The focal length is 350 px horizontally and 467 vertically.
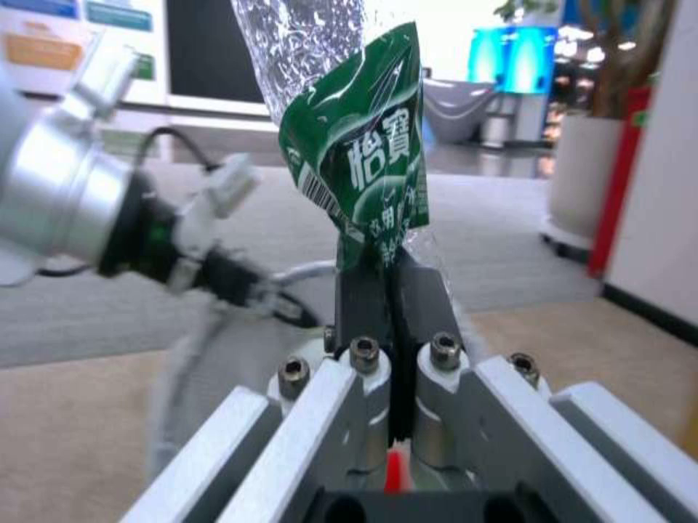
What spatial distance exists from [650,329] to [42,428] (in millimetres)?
1575

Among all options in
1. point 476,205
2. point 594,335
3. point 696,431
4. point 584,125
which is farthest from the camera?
point 476,205

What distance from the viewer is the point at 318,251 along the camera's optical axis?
149.9 centimetres

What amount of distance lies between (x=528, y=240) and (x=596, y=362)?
3.415ft

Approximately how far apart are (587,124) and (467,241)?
0.62 metres

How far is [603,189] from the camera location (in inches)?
58.57

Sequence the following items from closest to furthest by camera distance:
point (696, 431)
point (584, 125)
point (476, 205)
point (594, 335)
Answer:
point (696, 431), point (594, 335), point (584, 125), point (476, 205)

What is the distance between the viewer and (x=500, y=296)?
4.002 ft

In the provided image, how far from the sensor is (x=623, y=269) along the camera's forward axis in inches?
47.53

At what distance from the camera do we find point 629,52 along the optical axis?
147.7cm

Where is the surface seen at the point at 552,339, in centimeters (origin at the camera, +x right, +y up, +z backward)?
(57.8, -16.6, -99.3)

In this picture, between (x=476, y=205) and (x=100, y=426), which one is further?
(x=476, y=205)

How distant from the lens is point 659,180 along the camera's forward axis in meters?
1.10

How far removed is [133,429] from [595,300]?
1.42m

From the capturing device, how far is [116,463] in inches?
22.76

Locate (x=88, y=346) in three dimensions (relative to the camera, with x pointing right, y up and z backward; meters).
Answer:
(-0.623, -0.153, -0.839)

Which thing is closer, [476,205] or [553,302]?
[553,302]

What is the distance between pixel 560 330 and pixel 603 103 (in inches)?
37.75

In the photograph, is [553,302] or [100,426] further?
[553,302]

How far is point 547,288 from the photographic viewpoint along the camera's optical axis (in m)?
1.30

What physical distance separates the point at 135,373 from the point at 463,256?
126.9cm

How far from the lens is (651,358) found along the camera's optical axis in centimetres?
94.8

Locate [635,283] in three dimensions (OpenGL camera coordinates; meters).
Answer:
(0.968, -0.055, -1.172)
